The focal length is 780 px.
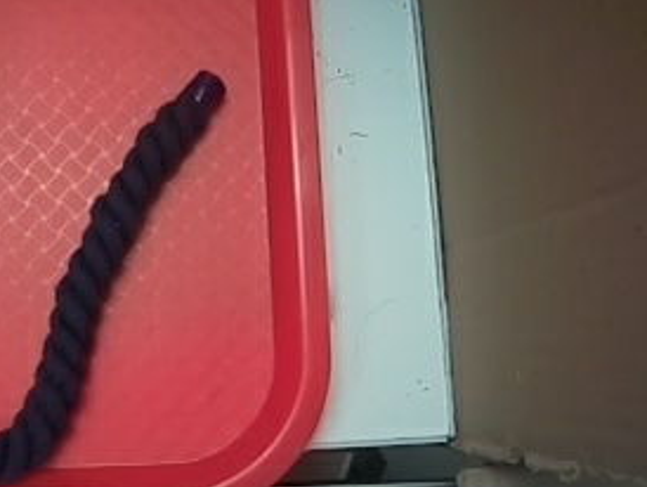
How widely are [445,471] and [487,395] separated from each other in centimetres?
4.4

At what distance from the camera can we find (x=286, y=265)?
30.5cm

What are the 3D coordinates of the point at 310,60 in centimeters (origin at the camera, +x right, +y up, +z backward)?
(-0.4, 7.2, -31.6)

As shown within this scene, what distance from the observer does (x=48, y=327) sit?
285mm

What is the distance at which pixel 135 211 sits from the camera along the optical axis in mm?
296

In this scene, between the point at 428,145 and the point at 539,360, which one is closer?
the point at 539,360

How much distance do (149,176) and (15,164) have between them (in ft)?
0.177

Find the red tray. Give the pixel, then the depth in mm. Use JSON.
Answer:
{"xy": [284, 65], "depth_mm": 312}

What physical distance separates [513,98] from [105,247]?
0.149 meters

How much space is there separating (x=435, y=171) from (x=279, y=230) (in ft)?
0.228

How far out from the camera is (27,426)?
0.268m

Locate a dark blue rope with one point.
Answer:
(72,334)

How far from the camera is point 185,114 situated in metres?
0.306

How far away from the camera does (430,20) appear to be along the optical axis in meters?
0.330

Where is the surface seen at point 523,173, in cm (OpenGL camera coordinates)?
(6.2, 2.2, -26.7)

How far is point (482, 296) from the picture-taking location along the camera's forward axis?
0.296 meters

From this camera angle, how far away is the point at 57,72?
301 mm
